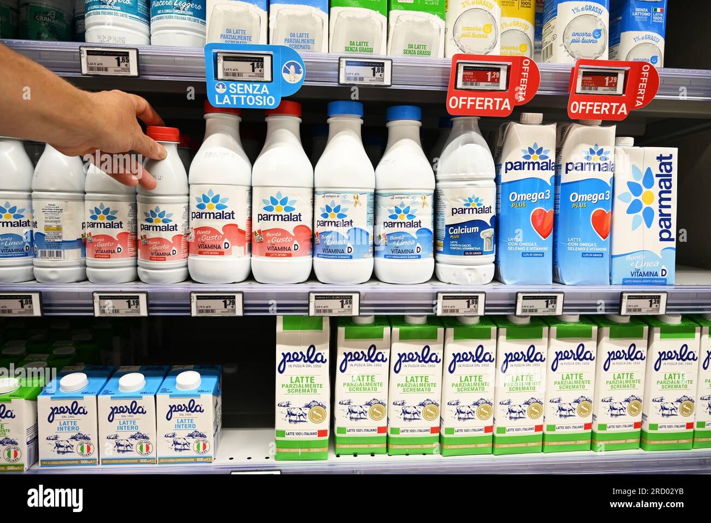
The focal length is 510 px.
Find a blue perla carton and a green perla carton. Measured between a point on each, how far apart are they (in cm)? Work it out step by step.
Blue perla carton: pixel (188, 418), depth ≈ 67.8 cm
Green perla carton: pixel (569, 383), depth ≈ 72.3 cm
Gap across the image ≈ 53.1 cm
Depth gap = 72.3 − 67.8 = 4.5 cm
Straight-line distance = √(gap across the image² + depth gap²) = √(53.1² + 4.5²) = 53.3 cm
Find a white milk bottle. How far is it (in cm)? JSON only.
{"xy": [343, 201], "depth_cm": 67.8}
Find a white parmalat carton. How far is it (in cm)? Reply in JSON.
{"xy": [644, 215], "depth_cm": 72.0}
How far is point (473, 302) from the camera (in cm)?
67.5
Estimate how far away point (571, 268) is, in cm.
71.1
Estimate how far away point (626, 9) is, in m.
0.72
